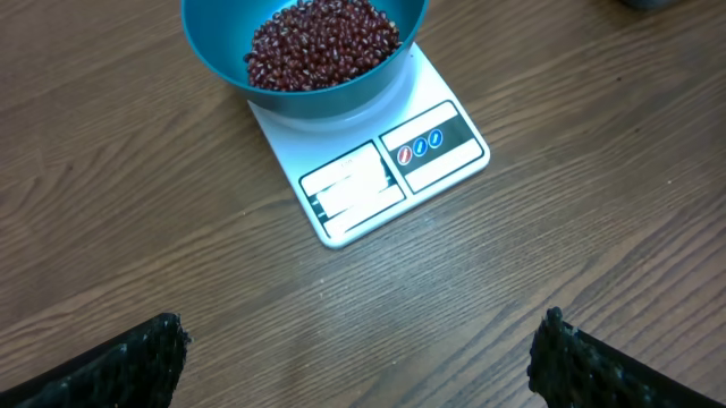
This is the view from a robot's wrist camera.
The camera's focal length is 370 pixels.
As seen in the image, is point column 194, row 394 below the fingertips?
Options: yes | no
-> yes
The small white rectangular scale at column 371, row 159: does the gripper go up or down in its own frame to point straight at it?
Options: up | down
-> down
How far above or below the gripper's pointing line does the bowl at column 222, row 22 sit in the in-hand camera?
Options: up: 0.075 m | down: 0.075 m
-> up: 0.075 m
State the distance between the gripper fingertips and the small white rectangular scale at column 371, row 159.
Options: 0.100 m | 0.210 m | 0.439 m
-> 0.210 m
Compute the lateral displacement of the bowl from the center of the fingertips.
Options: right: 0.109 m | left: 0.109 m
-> left: 0.109 m
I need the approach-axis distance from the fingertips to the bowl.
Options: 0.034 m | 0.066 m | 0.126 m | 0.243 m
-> 0.243 m
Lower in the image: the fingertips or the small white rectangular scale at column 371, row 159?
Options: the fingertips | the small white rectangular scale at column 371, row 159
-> the fingertips
